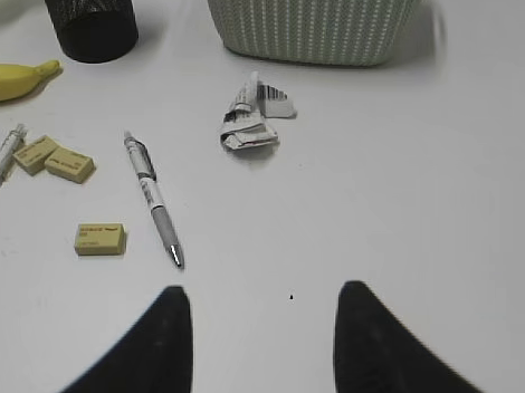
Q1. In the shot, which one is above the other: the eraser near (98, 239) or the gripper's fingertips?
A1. the eraser near (98, 239)

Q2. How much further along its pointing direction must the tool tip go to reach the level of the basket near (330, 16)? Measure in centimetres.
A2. 38.5

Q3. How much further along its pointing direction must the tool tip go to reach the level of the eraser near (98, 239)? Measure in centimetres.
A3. 23.9

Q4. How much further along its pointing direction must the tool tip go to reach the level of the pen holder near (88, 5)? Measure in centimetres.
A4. 40.2

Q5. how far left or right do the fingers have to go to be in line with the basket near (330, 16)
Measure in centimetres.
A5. 6.1 to the right

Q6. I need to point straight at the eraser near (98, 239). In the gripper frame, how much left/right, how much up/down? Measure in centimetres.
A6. 11.1 to the left / 9.9 down

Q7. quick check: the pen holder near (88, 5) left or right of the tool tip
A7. left

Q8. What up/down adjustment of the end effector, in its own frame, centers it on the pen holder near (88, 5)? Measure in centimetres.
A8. 4.1 up

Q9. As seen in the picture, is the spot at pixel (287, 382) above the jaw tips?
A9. no

